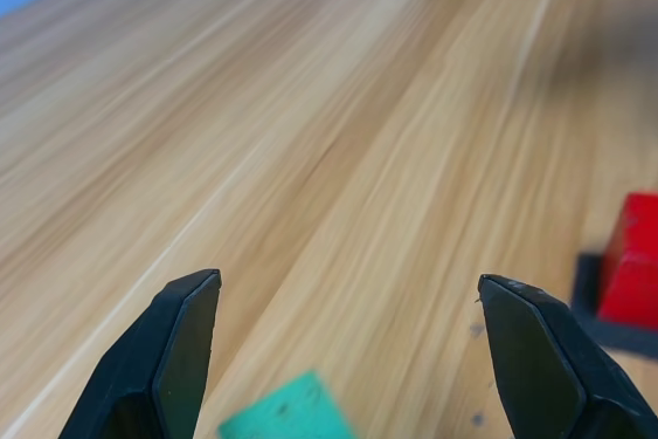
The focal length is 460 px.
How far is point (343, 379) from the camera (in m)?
0.203
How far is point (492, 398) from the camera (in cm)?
18.3
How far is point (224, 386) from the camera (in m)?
0.213
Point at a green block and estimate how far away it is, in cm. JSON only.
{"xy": [298, 412], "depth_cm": 19.7}
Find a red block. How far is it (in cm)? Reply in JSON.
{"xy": [645, 288], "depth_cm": 18.0}
